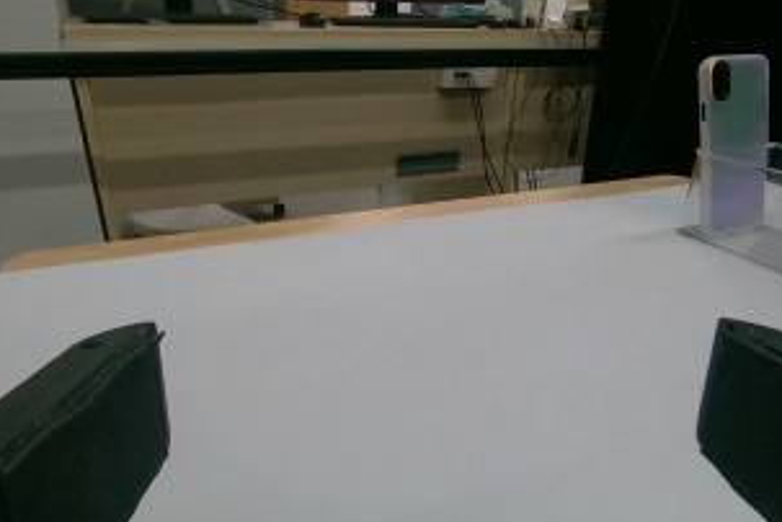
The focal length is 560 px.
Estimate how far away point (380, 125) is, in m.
1.573
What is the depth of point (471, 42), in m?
1.462
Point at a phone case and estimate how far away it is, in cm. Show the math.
Position in the image: (734, 76)
Edges: (732, 55), (732, 231)
Apparent size = 231 - 55 = 176 px
True size ≈ 14.5 cm
Depth = focal length × true size / apparent size = 560 × 14.5 / 176 = 46.1 cm
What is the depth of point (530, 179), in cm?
182.3
